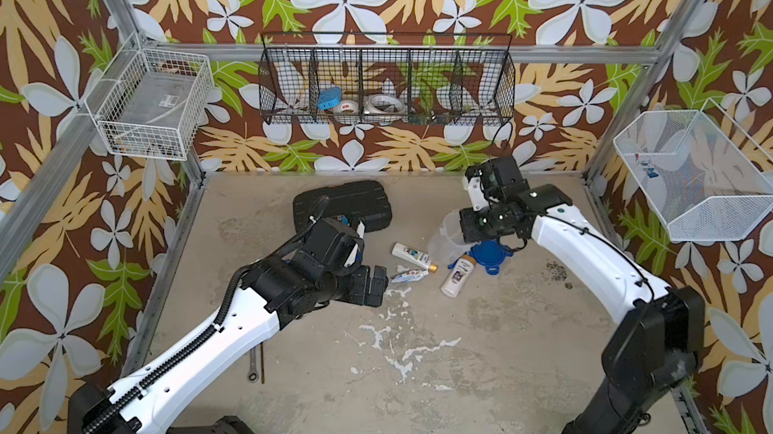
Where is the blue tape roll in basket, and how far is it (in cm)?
(329, 97), 97.5 cm
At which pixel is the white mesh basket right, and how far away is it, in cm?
(708, 181), 82.4 cm
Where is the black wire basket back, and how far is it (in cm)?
(439, 79), 99.0 cm
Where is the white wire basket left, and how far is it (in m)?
(153, 103), 0.871 m
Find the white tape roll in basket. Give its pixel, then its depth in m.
(382, 101), 1.003 m
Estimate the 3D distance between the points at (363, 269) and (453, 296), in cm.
37.6
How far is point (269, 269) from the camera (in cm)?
53.1
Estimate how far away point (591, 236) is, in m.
0.552
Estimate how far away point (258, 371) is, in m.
0.871
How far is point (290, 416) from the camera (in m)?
0.817
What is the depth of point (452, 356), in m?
0.890
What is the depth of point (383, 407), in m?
0.829
